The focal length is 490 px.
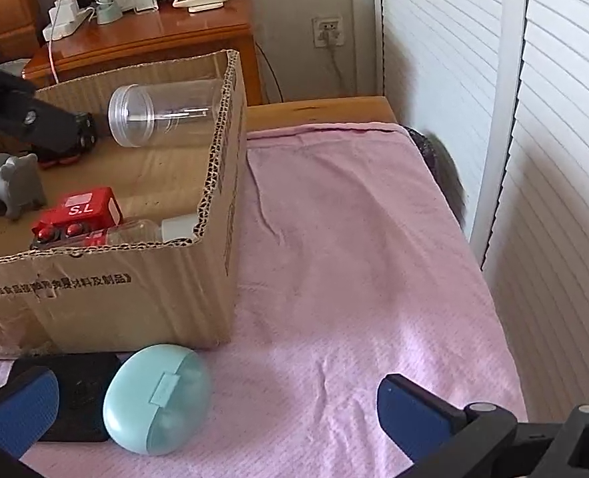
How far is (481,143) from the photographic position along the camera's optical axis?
28.85 inches

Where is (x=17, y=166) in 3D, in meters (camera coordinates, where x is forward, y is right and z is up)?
(0.317, -0.199, 0.055)

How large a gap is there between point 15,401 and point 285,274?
8.10 inches

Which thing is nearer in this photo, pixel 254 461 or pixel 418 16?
pixel 254 461

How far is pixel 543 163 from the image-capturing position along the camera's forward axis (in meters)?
0.488

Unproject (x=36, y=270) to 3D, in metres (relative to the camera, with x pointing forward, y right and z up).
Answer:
(0.204, -0.117, -0.014)

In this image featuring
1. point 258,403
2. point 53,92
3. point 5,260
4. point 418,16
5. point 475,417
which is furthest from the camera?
point 418,16

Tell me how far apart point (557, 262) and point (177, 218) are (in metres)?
0.403

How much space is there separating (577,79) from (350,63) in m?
1.010

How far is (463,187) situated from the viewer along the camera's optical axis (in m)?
0.848

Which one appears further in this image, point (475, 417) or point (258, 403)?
point (258, 403)

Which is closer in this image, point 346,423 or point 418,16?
point 346,423

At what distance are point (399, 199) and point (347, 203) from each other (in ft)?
0.119

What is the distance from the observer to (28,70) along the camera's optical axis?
2.786 feet

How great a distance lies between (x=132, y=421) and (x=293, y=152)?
248mm

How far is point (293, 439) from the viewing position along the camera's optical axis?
8.37 inches

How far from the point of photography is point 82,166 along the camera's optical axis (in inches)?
15.17

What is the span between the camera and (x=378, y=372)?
0.237m

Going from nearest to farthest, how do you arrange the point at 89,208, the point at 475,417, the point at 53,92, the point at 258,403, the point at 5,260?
the point at 475,417 → the point at 5,260 → the point at 258,403 → the point at 89,208 → the point at 53,92

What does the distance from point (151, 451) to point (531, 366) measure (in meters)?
0.512

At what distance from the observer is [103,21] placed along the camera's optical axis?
99.3cm

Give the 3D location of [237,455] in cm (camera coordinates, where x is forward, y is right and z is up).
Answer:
(20.8, -2.4, -9.8)

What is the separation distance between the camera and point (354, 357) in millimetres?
244
